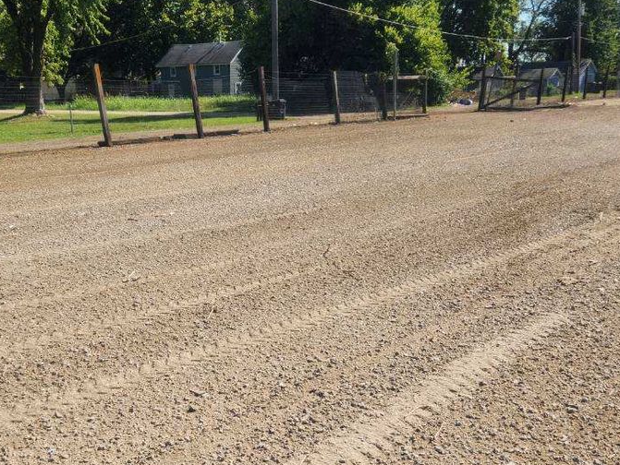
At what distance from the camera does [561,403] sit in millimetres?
2961

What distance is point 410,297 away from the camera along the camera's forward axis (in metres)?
4.37

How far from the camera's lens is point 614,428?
109 inches

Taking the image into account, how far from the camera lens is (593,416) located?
9.35 ft

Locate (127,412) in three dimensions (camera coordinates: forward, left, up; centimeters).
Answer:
(279, 87, -85)

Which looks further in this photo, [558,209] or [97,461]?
[558,209]

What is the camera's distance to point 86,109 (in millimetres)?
34883

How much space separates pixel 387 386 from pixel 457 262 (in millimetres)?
2344

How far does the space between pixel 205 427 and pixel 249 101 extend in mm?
38270

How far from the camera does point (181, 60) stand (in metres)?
56.0

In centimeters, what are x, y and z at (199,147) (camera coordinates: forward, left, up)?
(1478, 270, 205)

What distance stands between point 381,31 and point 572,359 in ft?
96.2

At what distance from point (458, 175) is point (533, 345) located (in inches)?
248

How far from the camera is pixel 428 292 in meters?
4.47

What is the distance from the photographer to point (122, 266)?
502 cm

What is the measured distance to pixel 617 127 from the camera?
1739 centimetres

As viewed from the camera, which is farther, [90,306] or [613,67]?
[613,67]

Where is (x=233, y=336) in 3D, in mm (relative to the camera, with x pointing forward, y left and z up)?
(3667, 471, -636)

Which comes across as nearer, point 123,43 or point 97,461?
point 97,461

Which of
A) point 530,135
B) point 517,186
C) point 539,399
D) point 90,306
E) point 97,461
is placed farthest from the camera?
point 530,135

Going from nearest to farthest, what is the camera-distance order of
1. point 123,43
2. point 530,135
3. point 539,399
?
point 539,399 → point 530,135 → point 123,43

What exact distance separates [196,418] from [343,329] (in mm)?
1282

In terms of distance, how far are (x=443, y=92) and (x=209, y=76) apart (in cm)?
2827
